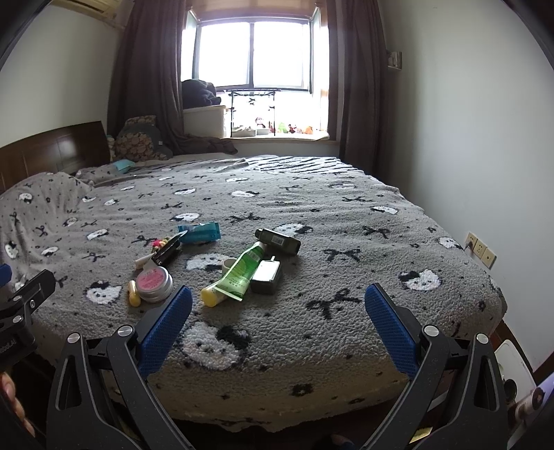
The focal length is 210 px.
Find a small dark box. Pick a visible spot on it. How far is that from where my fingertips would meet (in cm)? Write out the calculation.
Where the fingertips would meet: pixel (278, 286), depth: about 12.9 cm
Small dark box: pixel (265, 276), depth: about 33.9 cm
Forward = object depth - fingertip depth = 33.9 - 12.9 = 21.0 cm
Right of the fingertips: about -1.8 cm
Down from the fingertips: about 4.1 cm
Distance = sqrt(forward^2 + right^2 + down^2) = sqrt(21.0^2 + (-1.8)^2 + 4.1^2) = 21.5 cm
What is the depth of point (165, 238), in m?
0.45
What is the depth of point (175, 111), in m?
1.46
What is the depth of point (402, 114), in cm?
141.9
